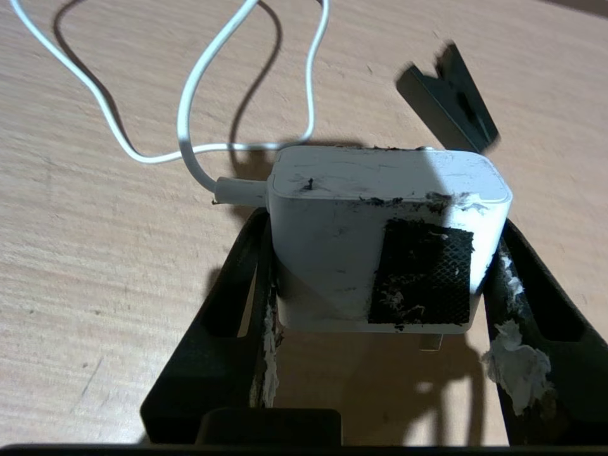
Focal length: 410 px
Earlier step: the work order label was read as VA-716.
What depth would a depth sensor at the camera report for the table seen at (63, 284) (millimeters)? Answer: about 207 mm
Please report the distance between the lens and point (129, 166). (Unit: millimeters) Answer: about 229 mm
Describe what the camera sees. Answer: A black gripper has its two fingers on either side of a scuffed white block that looks like a power adapter, with a black textured patch on its side. A white cable loops away from it over a light wood-look surface. A small dark angular piece lies on the surface behind it.
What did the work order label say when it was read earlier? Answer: The work order label read VA-716.
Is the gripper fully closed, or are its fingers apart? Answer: The gripper's fingers are apart, with a white object between them.
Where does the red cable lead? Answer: The cable is white, not red; it runs to the white block.
